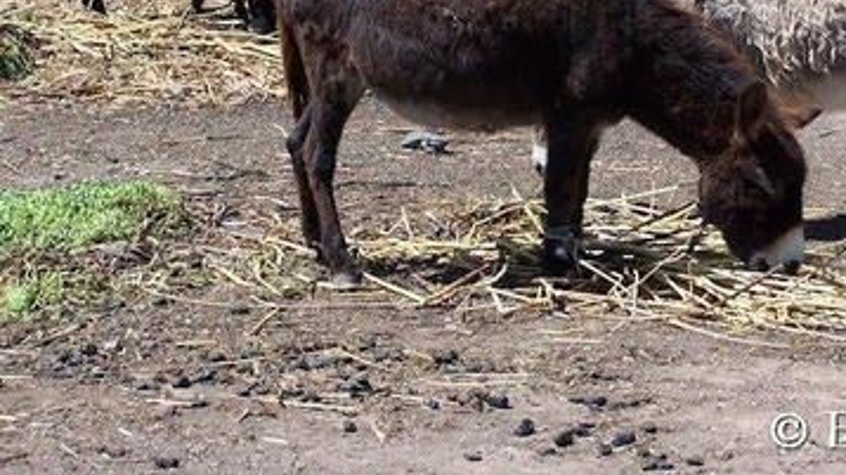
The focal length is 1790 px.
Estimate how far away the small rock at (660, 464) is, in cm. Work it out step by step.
Opposite edges: (642, 464), (673, 462)
Real span ≈ 9.3 cm
Span in pixels = sqrt((673 - 642)^2 + (464 - 462)^2) = 31 px
Distance = focal length * real span / span in pixels = 1790 * 9.3 / 31 = 537.0 cm
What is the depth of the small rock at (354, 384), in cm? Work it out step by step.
Opposite edges: (340, 389), (368, 377)
Real span ≈ 10.2 cm
Span in pixels = sqrt((368 - 340)^2 + (389 - 377)^2) = 30 px
Distance = focal length * real span / span in pixels = 1790 * 10.2 / 30 = 608.6 cm
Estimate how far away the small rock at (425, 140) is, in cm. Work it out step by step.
Opposite edges: (402, 137), (448, 145)
Real span ≈ 26.1 cm
Span in pixels = sqrt((448 - 402)^2 + (145 - 137)^2) = 47 px
Distance = focal length * real span / span in pixels = 1790 * 26.1 / 47 = 994.0 cm
